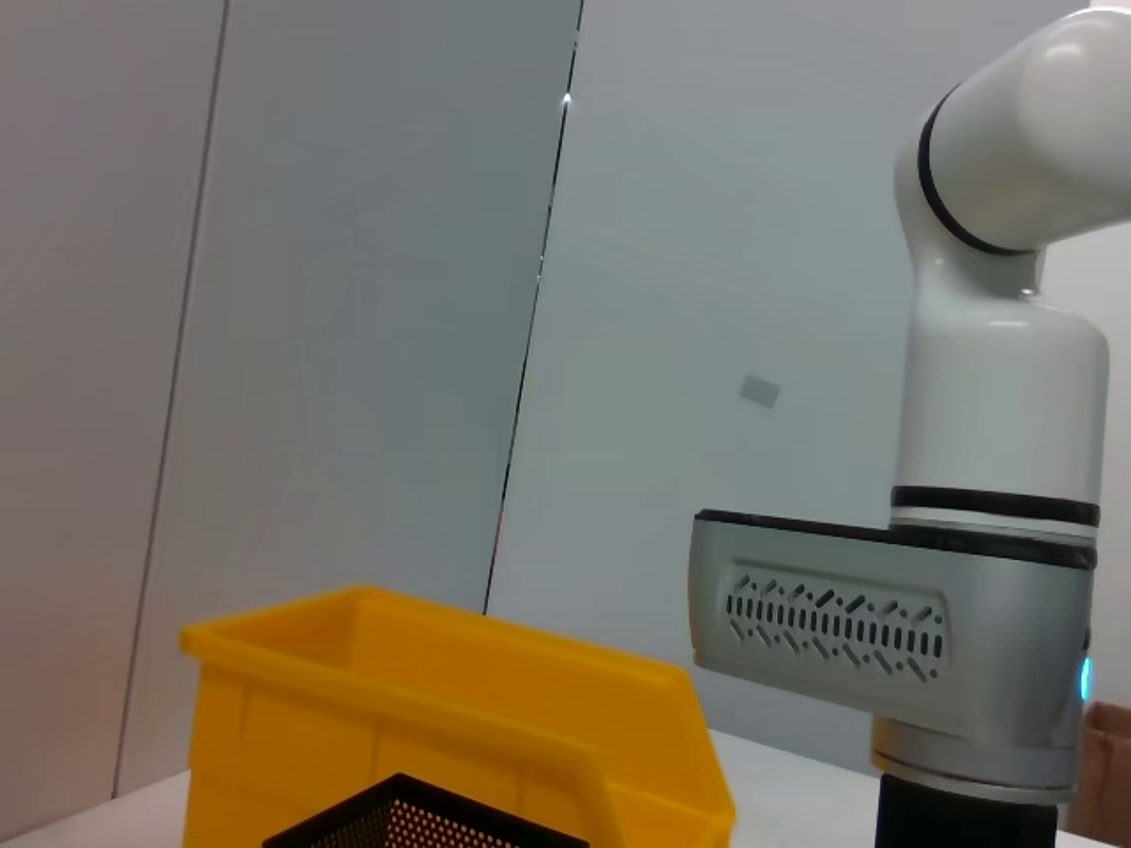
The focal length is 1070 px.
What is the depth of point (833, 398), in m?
0.885
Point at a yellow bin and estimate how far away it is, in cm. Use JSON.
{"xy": [331, 693], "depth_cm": 42.1}
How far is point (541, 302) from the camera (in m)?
0.925
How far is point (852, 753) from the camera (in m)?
0.889
